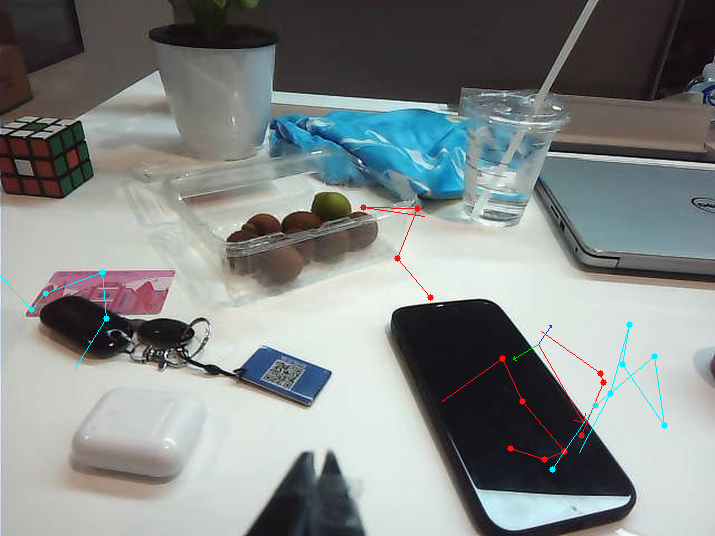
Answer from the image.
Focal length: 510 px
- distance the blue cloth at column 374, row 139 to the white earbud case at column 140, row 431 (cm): 40.4
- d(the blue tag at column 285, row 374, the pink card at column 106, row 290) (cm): 15.8
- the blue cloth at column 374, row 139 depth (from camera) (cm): 56.0
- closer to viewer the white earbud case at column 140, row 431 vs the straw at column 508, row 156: white earbud case
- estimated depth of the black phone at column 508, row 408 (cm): 28.2
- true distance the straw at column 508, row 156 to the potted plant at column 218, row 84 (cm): 29.7
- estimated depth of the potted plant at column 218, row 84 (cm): 51.6
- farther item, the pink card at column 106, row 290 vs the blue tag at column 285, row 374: pink card
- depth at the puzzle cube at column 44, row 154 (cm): 45.6
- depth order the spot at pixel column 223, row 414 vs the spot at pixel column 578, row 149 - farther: spot at pixel column 578, row 149
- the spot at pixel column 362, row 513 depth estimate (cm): 23.5
